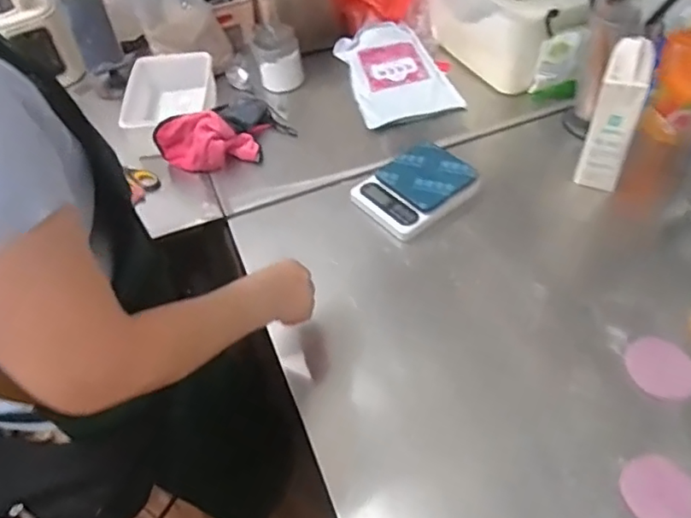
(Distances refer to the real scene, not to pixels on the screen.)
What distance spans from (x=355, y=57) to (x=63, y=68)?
0.604 metres

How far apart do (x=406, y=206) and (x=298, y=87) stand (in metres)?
0.438

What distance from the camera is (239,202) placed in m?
0.945

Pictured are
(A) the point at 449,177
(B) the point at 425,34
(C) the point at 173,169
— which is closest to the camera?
(A) the point at 449,177

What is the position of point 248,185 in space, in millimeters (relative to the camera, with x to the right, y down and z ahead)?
(-162, -124, 963)

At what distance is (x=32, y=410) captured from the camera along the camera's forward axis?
0.558 meters

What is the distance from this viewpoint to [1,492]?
0.610m

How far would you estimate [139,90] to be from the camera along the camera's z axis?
1102 mm

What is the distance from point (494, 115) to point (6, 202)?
2.990 ft

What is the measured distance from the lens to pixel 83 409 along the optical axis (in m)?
0.488

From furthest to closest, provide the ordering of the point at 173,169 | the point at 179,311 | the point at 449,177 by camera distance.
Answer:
the point at 173,169, the point at 449,177, the point at 179,311

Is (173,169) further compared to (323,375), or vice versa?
(173,169)

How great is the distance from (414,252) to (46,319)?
1.750ft

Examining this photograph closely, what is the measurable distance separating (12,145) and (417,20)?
3.200 feet

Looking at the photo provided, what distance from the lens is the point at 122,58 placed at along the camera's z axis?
3.756 feet

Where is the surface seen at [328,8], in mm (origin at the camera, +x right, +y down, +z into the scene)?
(-34, -507, 1159)

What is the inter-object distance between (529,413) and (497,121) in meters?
0.609

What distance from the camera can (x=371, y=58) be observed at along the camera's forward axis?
3.629 ft

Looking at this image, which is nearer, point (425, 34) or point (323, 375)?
point (323, 375)

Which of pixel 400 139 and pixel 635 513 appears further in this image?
pixel 400 139

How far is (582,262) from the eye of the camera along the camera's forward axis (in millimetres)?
1043

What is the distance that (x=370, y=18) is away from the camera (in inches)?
47.13

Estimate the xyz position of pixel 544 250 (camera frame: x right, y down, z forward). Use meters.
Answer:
(0.379, -0.016, 1.083)
